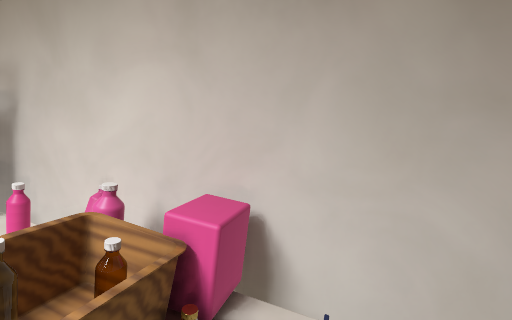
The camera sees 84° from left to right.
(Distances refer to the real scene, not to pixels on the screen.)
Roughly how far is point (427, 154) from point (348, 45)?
36.3cm

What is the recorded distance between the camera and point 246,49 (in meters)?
0.883

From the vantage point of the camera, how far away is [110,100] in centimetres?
107.6

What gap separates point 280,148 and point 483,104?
52.8 centimetres

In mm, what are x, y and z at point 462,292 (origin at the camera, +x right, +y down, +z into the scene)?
(553, 355, 763)

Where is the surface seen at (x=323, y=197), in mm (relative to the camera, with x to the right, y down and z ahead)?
(203, 113, 856)

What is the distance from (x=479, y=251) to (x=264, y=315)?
0.587 meters

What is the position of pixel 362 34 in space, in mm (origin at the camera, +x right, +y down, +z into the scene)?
(289, -341, 774)

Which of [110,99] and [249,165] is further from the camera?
[110,99]

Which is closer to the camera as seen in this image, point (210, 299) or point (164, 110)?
point (210, 299)

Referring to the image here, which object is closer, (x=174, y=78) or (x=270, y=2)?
(x=270, y=2)

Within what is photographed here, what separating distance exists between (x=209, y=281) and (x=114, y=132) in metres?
0.707

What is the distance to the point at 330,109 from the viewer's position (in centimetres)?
82.2

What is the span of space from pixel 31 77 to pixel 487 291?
175.4cm

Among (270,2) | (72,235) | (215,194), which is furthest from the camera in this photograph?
(215,194)

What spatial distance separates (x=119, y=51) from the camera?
3.406 feet

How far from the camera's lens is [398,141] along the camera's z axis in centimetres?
77.4

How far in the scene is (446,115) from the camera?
731 mm

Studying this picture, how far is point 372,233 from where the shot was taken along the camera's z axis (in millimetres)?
822

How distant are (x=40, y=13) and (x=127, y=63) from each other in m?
0.476

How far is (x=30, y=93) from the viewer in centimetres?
120.9

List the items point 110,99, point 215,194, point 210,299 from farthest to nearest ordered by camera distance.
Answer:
point 110,99, point 215,194, point 210,299

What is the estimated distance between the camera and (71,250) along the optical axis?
2.448ft
